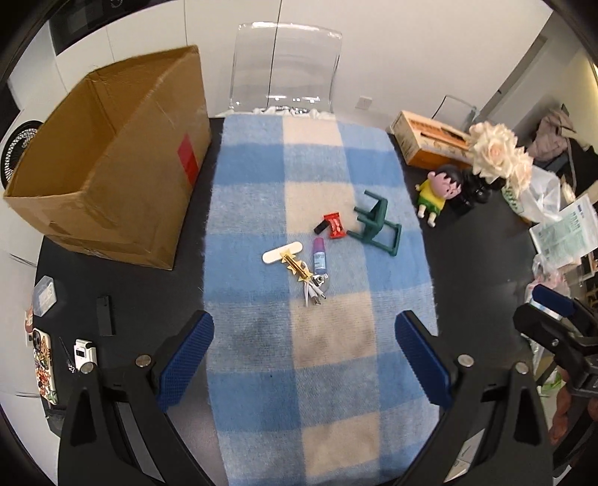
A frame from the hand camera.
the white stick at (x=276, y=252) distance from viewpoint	0.34 meters
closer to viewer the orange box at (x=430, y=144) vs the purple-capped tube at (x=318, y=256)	the purple-capped tube
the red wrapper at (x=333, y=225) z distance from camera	0.36 meters
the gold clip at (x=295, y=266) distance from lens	0.33 meters
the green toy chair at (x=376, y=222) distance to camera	0.33 meters
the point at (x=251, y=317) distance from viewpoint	0.31 meters
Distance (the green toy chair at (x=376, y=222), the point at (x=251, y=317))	0.23 meters
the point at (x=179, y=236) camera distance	0.33 meters
